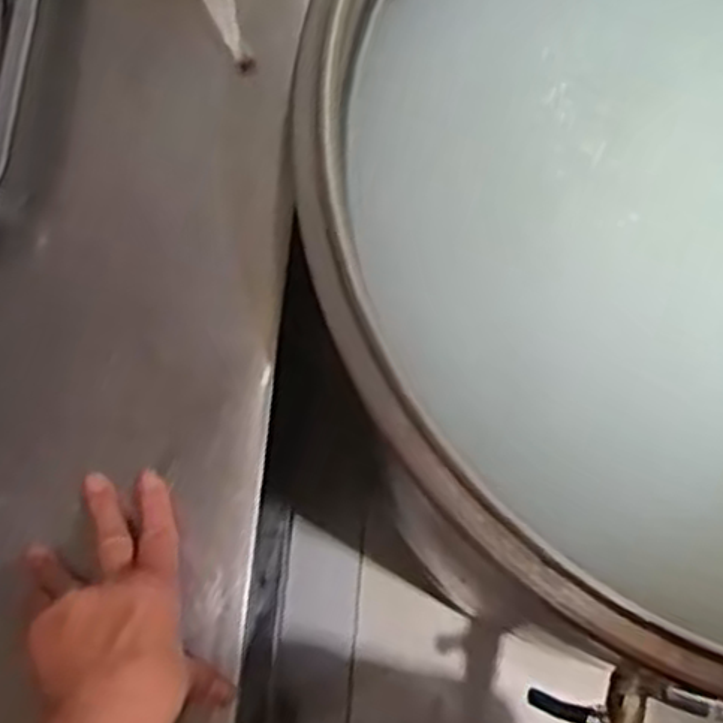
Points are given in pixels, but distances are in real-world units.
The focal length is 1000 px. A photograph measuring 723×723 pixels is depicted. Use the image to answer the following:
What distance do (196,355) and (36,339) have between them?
9.7 centimetres

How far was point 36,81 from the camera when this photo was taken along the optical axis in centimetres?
67.4

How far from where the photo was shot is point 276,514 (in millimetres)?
1126

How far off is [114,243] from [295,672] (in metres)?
0.76

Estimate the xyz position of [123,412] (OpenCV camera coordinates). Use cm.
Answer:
(-13.7, 3.0, 59.7)

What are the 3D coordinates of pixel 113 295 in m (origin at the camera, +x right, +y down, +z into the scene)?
(-0.148, -0.040, 0.621)

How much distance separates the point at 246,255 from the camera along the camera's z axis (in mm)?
615

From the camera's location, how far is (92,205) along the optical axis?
2.114ft

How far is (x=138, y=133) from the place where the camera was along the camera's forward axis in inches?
25.82

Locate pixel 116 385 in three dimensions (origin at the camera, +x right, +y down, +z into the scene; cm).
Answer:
(-14.3, 1.4, 60.5)

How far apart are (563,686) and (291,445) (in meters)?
0.46

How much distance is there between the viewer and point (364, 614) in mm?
1264

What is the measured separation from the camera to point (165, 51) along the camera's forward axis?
26.18 inches

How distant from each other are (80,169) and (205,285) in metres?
0.12

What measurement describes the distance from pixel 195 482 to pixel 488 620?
75.1 cm

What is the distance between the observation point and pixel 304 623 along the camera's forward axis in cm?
125.8

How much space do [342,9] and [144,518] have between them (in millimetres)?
295

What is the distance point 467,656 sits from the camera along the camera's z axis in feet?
4.06
